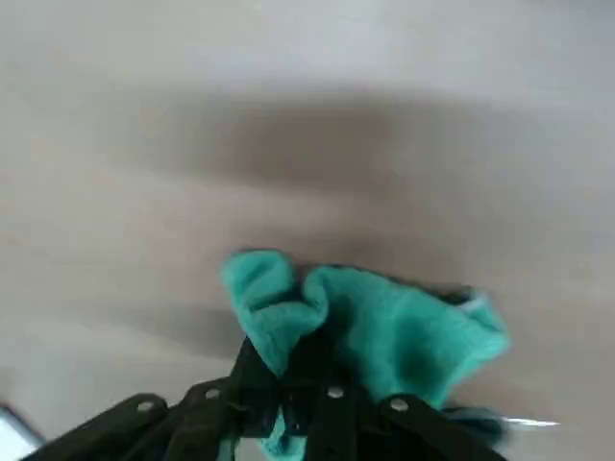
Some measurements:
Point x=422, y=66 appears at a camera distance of 12 centimetres.
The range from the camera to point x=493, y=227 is 14 centimetres.
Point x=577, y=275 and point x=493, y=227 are 4 centimetres apart.
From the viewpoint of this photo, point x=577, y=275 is 15 centimetres away.
